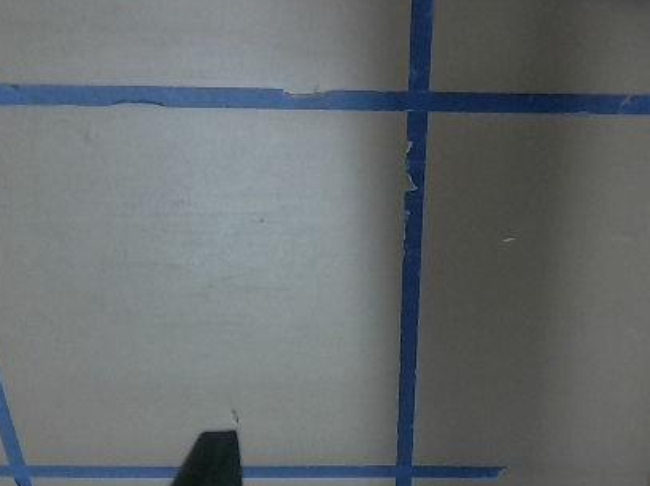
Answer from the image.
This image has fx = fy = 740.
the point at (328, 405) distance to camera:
441 mm
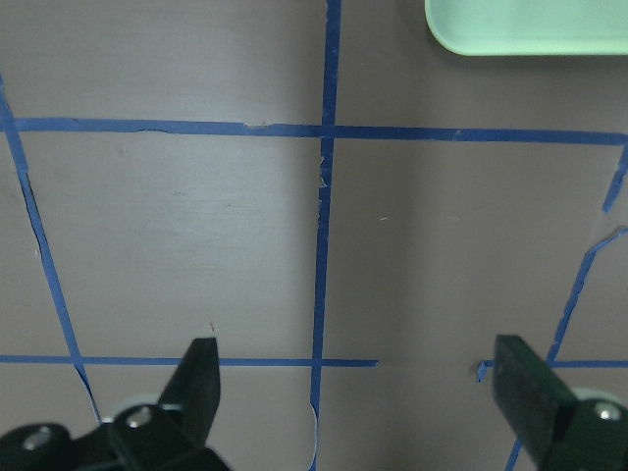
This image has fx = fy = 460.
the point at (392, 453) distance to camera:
534 mm
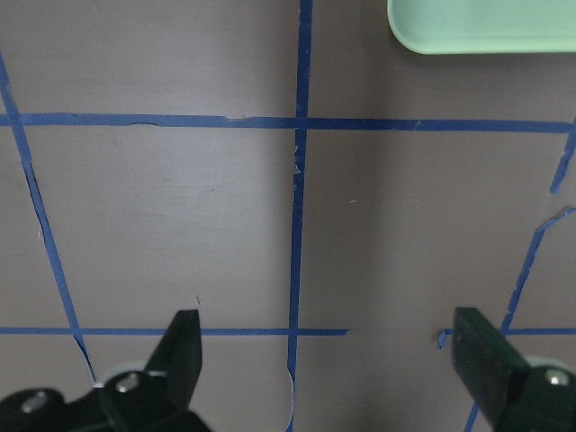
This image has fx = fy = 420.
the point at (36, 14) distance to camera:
313 mm
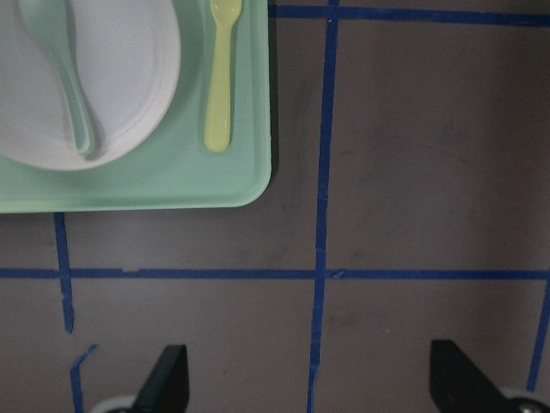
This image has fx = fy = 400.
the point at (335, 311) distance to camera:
400 mm
